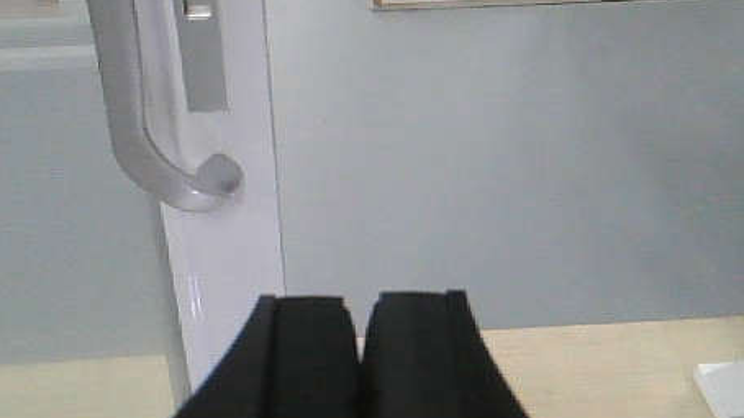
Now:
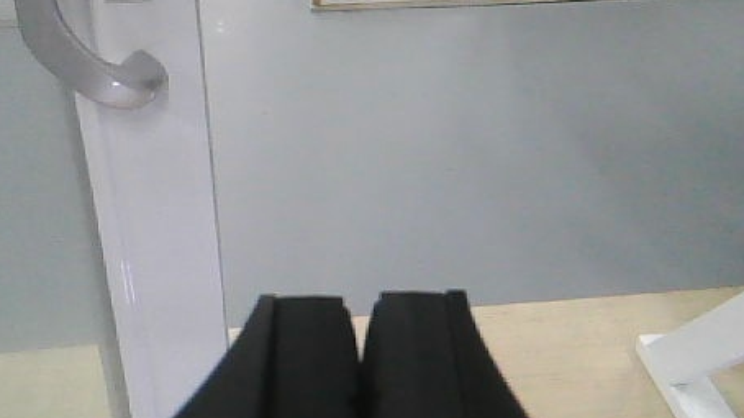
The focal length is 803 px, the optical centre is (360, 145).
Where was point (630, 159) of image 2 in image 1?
[693, 173]
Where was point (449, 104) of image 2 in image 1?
[509, 110]
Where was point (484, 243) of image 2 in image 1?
[541, 260]
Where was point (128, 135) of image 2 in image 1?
[206, 226]
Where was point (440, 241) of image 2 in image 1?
[497, 257]
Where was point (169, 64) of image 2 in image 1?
[245, 164]
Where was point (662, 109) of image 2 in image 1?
[729, 118]
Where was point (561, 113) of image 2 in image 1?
[623, 122]
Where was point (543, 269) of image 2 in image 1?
[601, 289]
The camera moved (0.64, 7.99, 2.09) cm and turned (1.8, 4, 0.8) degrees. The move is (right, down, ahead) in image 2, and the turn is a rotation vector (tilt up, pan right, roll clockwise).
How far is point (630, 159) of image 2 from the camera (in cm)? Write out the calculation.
Match in image 1: (693, 173)
Lens distortion: small
With the camera's turn undone = (693, 173) rotated by (-1.8, -4, -0.8) degrees = (630, 193)
Shift in y = 193 - 159 = 34 px
Pixels from centre = 193 - 145 = 48 px
Depth = (focal length × move down - pixels from centre × move ahead) / shift = (803 × 7.99 - 48 × 2.09) / 34 = (6415.97 - 100.32) / 34 = 6315.65 / 34 = 185.8 cm
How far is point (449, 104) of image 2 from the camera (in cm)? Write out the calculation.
Match in image 1: (509, 110)
Lens distortion: small
With the camera's turn undone = (509, 110) rotated by (-1.8, -4, -0.8) degrees = (451, 134)
Shift in y = 134 - 104 = 30 px
Pixels from centre = 134 - 145 = -11 px
Depth = (focal length × move down - pixels from centre × move ahead) / shift = (803 × 7.99 - (-11) × 2.09) / 30 = (6415.97 - (-22.99)) / 30 = 6438.96 / 30 = 214.6 cm
